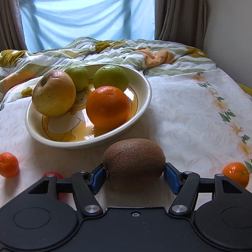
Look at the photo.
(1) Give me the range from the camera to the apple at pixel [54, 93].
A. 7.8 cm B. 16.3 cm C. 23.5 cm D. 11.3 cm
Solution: B
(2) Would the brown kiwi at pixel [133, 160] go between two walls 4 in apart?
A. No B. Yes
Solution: B
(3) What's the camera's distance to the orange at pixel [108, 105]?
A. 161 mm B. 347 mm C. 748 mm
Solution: A
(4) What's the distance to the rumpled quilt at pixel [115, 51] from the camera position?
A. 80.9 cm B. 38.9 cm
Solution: A
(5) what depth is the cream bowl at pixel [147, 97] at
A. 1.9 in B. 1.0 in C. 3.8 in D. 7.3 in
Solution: D
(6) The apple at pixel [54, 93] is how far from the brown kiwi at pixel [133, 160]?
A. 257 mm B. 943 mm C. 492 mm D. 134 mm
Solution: D
